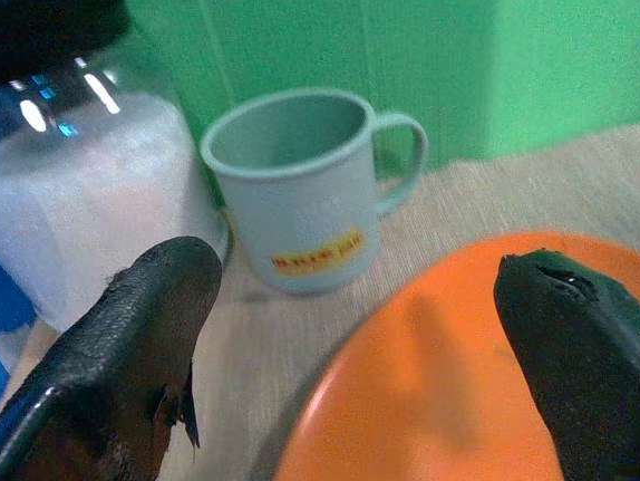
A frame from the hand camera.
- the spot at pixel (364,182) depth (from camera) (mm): 214
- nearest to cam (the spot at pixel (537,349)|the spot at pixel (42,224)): spot at pixel (537,349)
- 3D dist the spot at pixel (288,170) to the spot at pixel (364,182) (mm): 45
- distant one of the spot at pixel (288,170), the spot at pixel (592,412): spot at pixel (288,170)
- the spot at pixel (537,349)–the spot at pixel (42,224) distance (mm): 186
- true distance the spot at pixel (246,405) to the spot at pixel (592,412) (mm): 153
